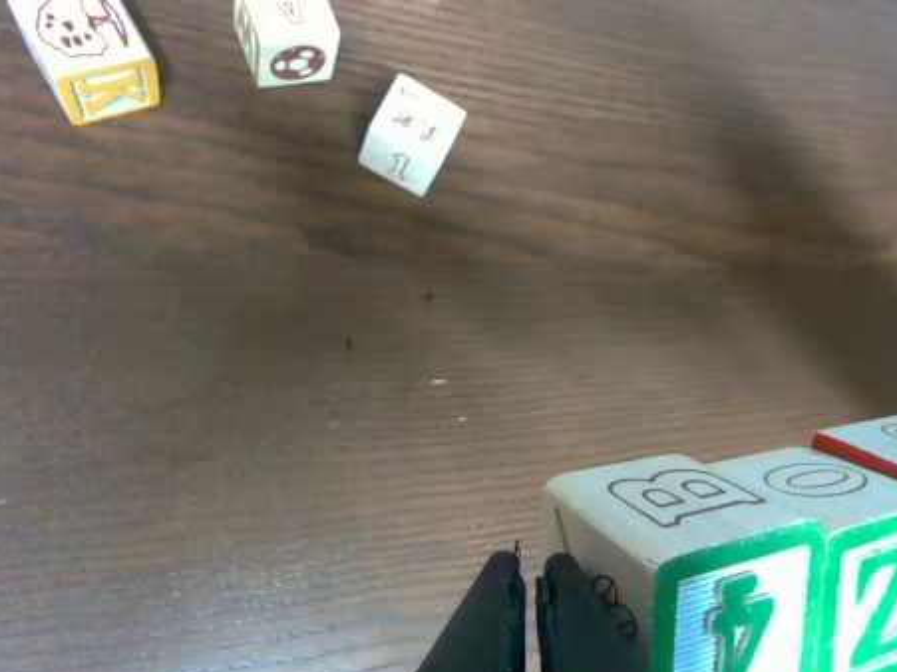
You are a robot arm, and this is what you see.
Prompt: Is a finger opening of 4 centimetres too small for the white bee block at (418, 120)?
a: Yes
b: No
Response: b

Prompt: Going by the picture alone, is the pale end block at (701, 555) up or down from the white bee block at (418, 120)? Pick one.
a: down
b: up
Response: a

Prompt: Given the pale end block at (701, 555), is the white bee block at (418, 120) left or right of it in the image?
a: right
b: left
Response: b

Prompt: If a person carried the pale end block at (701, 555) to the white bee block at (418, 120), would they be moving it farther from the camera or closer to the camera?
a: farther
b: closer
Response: a

